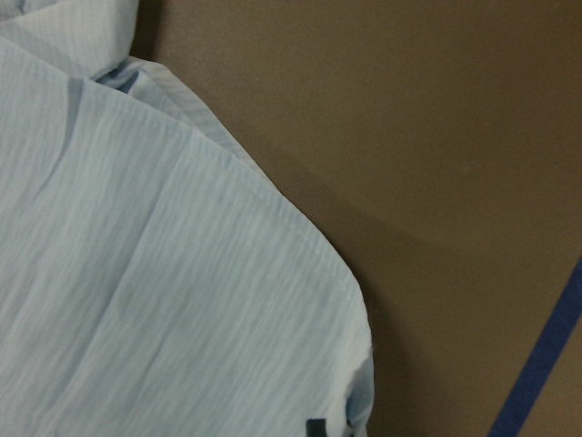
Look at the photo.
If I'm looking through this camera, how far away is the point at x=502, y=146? 0.174 metres
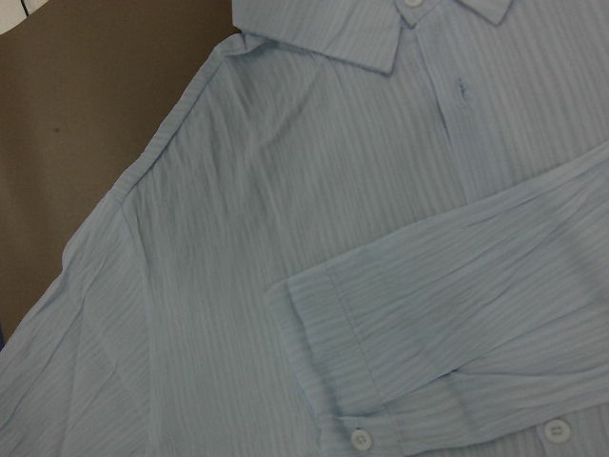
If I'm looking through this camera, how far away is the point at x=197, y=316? 0.313 metres
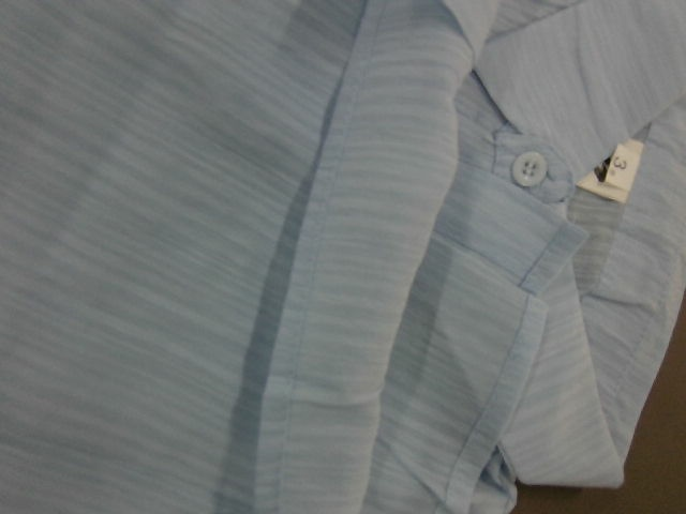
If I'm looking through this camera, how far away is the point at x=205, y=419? 0.155 metres
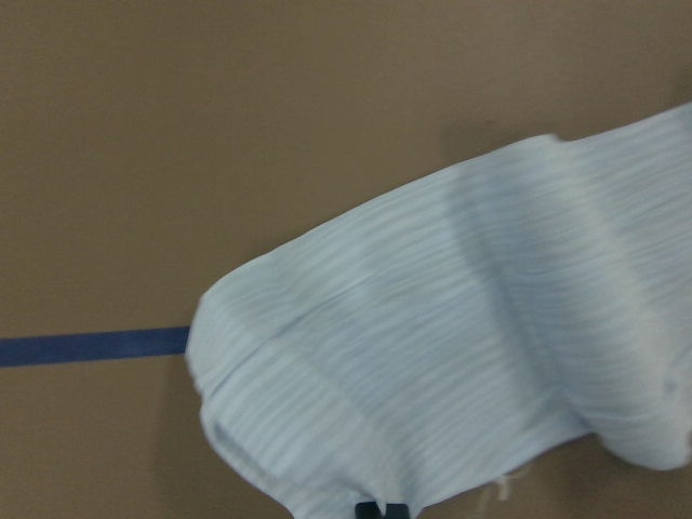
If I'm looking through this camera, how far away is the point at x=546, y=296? 0.199 metres
